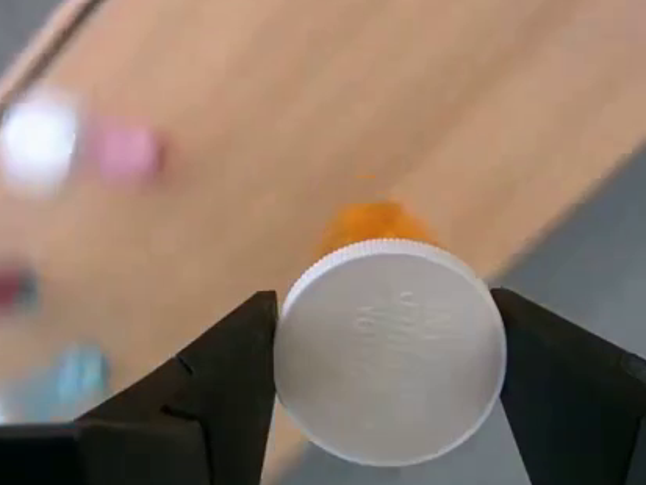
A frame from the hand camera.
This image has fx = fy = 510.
The surface at x=618, y=199 lies at roughly 23.5 centimetres from the camera.
Along the camera's viewing axis, the surface at x=554, y=307 is 24.8 centimetres out.
The surface at x=523, y=118 appears at a camera distance of 19.3 centimetres.
Of the surface at x=111, y=357 and the surface at x=582, y=17, nearest the camera position is the surface at x=582, y=17.
